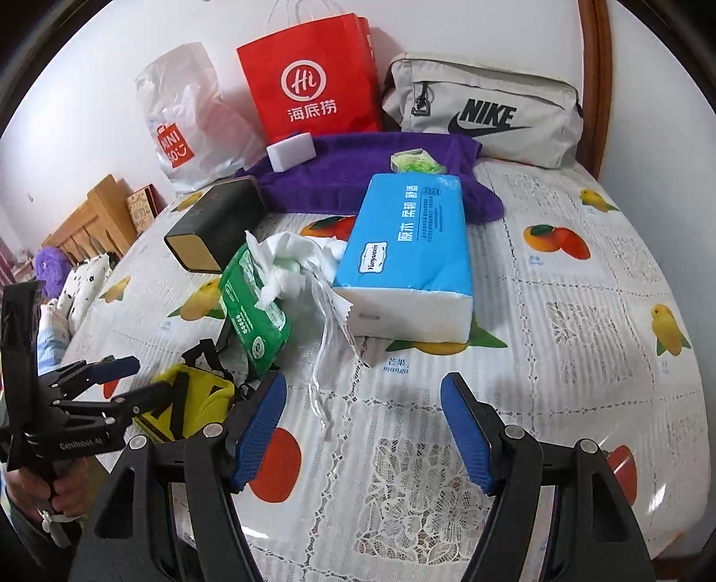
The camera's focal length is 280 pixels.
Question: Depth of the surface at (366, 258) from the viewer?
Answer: Its depth is about 6.9 inches.

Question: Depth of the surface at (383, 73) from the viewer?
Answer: Its depth is about 16.4 inches.

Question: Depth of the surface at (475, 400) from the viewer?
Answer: Its depth is about 3.5 inches.

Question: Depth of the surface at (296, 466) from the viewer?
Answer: Its depth is about 6.0 inches.

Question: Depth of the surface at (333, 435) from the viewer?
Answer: Its depth is about 6.4 inches.

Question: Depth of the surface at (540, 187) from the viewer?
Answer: Its depth is about 12.2 inches.

